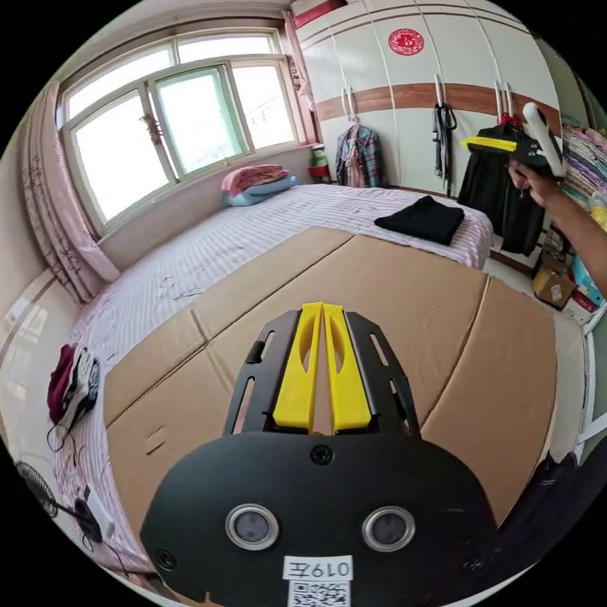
Q: I want to know how far pixel (259, 220) is from the camera. I need it in metres. A rough figure will do.
A: 1.3
Q: what depth is pixel (263, 160) at
I need it in metres. A rough figure will do.
A: 2.1
Q: Estimate depth: pixel (239, 211). I need it in metres. A rough figure will do.
A: 1.7
Q: Give me the direct distance from pixel (301, 279) to pixel (263, 160). I need it in metres. A rough figure will do.
A: 2.3
